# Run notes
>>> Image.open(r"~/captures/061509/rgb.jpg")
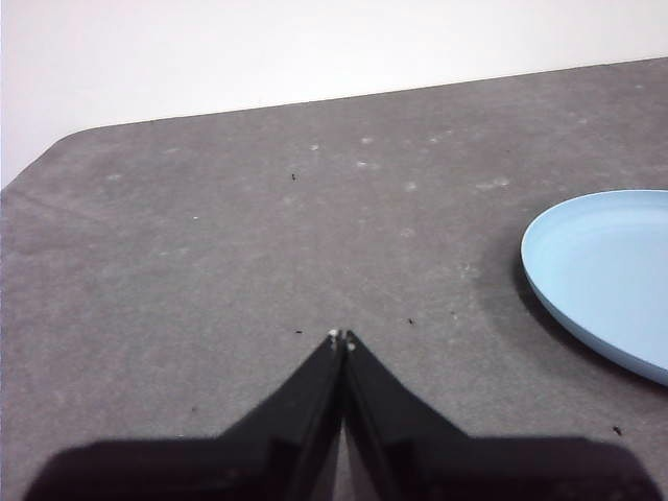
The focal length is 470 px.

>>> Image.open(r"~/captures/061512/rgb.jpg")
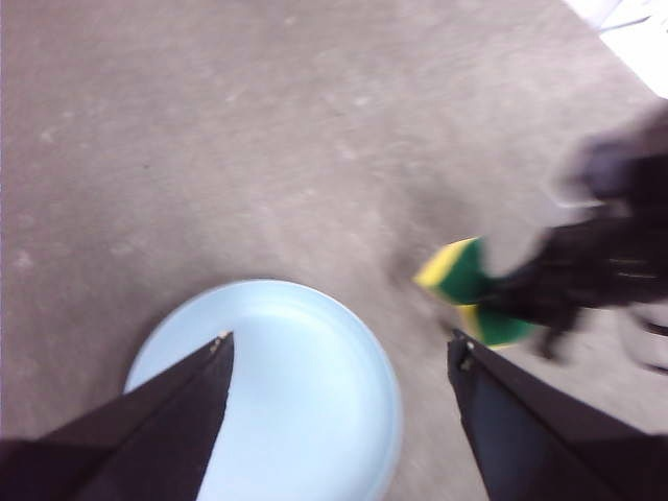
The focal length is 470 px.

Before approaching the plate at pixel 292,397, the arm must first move 1.5 inches left and 6.6 inches down.
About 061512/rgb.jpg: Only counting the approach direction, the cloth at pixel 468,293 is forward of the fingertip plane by 10.7 inches.
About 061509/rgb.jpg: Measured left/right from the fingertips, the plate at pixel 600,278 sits 6.9 inches right.
